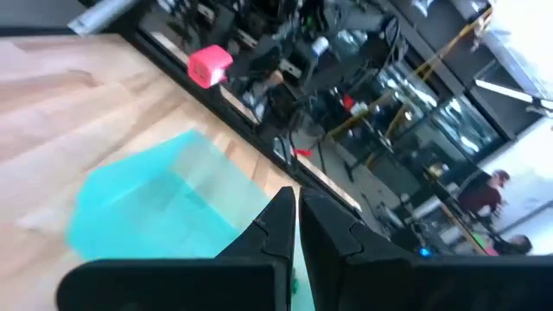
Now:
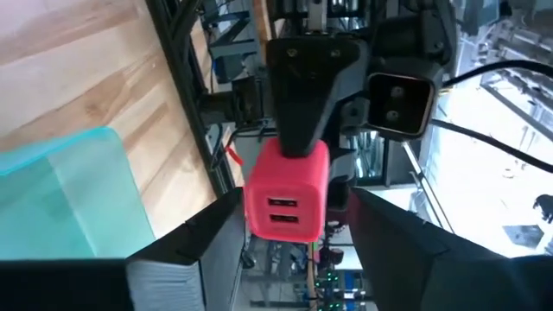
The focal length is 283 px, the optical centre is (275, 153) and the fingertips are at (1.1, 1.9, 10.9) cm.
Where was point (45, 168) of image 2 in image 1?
[180, 181]
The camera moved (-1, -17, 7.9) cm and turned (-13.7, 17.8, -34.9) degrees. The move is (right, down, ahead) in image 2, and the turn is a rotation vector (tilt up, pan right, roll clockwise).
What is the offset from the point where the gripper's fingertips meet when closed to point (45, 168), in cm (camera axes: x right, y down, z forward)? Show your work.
In image 1: (180, 181)
Lens distortion: small
Corrected for the turn = (180, 181) rotated by (13.7, -17.8, 34.9) degrees = (91, 13)
Shift in y = 13 - 168 = -155 px
Pixels from centre = 13 - 153 = -140 px
Depth = (focal length * move down - pixels from centre * move ahead) / shift = (283 * (-17) - (-140) * 7.9) / (-155) = (-4811 - (-1106)) / (-155) = -3705 / (-155) = 23.9 cm
Right of the camera ≈ -19.7 cm
Down from the camera ≈ 1.3 cm
Offset = (right, down, depth) - fingertips = (-19.7, 1.3, 23.9) - (1.1, 1.9, 10.9) = (-20.8, -0.6, 13.0) cm
Would closing now pinch that exact spot? no
